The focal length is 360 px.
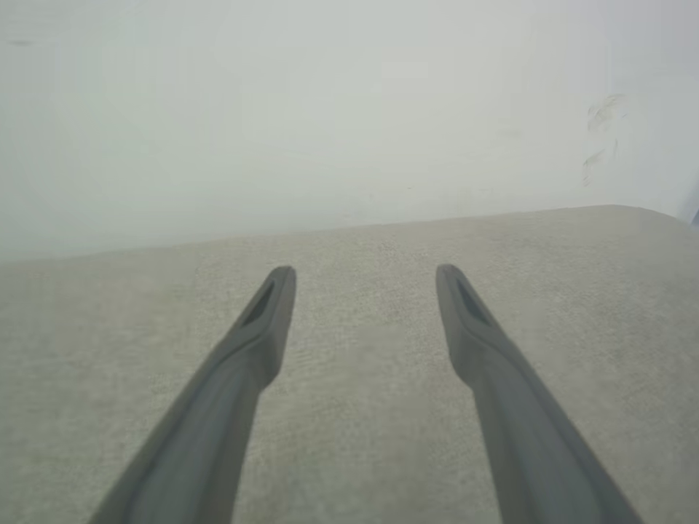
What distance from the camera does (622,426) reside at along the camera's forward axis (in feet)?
0.608

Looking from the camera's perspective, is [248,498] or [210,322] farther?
[210,322]

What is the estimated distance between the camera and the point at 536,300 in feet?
0.908

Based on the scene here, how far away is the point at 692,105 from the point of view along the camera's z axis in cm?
64.2

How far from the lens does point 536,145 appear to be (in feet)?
1.952

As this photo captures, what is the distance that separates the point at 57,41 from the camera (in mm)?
358

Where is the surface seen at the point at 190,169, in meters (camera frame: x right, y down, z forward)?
(-0.199, -0.117, 0.459)

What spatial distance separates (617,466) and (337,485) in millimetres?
141

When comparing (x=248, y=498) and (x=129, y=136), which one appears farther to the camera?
(x=129, y=136)

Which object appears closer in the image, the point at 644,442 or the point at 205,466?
the point at 205,466

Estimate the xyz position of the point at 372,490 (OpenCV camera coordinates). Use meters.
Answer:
(0.010, 0.102, 0.161)

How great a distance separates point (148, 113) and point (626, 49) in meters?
0.737

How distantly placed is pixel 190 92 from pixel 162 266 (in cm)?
22.7

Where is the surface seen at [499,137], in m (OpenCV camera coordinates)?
(0.247, -0.208, 0.564)

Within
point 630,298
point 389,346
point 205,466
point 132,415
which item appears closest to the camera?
point 205,466

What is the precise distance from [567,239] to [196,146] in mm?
450

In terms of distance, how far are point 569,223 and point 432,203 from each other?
232 millimetres

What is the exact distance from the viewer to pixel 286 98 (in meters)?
0.446

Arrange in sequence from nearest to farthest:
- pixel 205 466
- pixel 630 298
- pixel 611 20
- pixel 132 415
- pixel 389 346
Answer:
pixel 205 466
pixel 132 415
pixel 389 346
pixel 630 298
pixel 611 20

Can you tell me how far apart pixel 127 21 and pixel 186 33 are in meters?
0.056

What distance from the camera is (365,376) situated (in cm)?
21.2

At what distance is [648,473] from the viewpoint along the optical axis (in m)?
0.165

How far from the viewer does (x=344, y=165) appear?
515 mm
